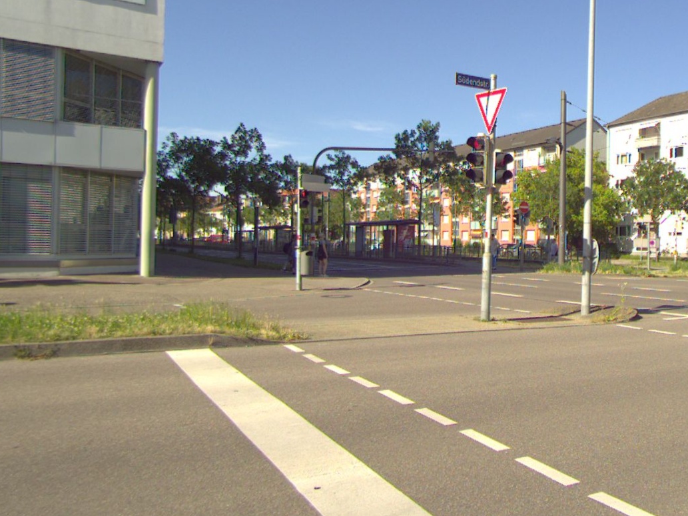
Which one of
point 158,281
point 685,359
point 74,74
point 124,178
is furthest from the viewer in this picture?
point 74,74

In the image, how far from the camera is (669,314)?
11.8 m

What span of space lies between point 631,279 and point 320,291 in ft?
38.9

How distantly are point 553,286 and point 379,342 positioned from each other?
1200cm

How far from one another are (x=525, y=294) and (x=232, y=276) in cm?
1032

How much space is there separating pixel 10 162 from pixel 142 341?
1590cm

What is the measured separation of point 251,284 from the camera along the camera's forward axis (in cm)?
1975

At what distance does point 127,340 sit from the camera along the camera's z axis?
8243mm

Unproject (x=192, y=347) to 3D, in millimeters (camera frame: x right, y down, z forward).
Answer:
(-1759, 1016, 8300)

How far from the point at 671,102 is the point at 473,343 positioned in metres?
67.6

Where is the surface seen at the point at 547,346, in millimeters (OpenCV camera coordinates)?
(2670, 1127, 8358)

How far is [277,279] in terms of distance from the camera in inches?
861

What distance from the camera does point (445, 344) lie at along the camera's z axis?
8557 millimetres

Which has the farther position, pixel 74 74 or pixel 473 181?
pixel 74 74

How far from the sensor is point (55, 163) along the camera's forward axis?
863 inches

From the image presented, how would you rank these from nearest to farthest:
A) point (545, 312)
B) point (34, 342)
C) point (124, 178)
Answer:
point (34, 342)
point (545, 312)
point (124, 178)

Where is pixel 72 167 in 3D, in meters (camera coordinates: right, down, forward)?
(-8.45, -2.80, 22.59)

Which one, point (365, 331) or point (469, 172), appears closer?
point (365, 331)

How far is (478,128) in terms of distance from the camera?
1113 centimetres

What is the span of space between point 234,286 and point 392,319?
903cm

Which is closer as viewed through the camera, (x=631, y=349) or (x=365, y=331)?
(x=631, y=349)

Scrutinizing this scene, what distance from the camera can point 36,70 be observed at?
70.8ft

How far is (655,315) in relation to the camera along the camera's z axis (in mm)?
11657
